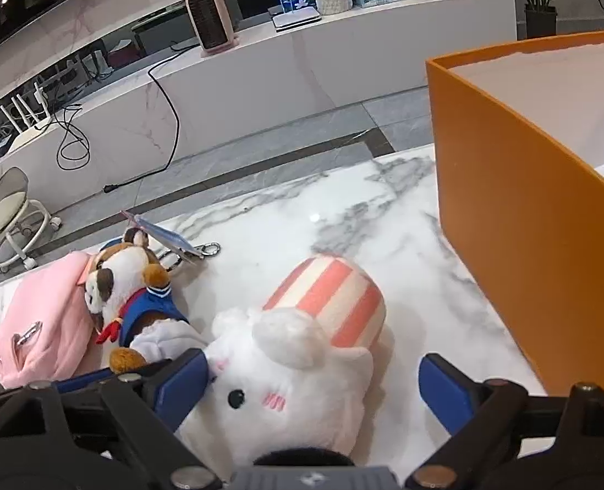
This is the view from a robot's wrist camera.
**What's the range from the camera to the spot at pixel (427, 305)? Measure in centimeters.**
Around 22.7 centimeters.

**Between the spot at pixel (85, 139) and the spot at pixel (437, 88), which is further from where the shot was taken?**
It's the spot at pixel (85, 139).

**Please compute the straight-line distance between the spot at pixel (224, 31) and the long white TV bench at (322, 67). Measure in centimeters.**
About 32.5 centimeters.

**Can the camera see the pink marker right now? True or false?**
False.

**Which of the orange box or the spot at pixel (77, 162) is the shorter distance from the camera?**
I'd say the orange box.

